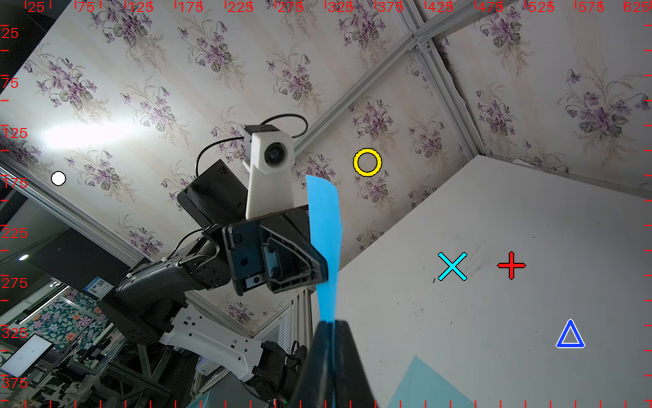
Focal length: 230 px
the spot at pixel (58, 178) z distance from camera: 627 mm.
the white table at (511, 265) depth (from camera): 436 mm.
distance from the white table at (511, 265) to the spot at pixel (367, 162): 440 mm.
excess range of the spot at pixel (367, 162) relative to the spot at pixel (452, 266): 218 mm.
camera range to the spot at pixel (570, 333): 324 mm.
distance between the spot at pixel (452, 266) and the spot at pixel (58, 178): 1048 mm.
